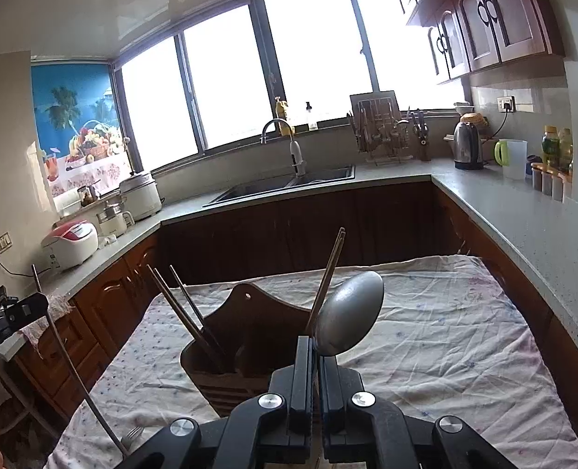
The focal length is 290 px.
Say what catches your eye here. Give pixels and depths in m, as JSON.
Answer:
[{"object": "metal spoon", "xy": [351, 311], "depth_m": 0.097}, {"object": "fork", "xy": [131, 437], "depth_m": 0.297}, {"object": "grey countertop", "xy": [536, 230], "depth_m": 0.479}, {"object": "wooden utensil holder", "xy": [254, 337], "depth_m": 0.299}]

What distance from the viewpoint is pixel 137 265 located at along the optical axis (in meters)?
1.305

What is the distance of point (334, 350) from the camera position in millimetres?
96

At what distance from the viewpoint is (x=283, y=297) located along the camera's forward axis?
572 mm

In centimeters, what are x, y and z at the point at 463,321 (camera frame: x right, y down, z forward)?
(27.9, 13.3, 37.9)

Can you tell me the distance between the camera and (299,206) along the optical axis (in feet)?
4.307

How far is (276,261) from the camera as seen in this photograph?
4.789 feet

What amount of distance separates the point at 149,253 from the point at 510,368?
154.5 cm

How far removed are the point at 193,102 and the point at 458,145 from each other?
1833 millimetres

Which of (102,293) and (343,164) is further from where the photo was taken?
(343,164)

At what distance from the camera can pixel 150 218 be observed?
167.9 centimetres

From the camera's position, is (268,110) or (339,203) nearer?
(339,203)

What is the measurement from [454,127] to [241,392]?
1.778 meters

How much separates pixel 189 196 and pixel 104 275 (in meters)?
1.095

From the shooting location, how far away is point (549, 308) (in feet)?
1.045

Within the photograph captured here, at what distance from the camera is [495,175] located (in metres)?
0.947

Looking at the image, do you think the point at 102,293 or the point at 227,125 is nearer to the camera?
the point at 102,293

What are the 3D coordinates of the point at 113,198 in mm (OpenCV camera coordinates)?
(-1252, -290, 1752)
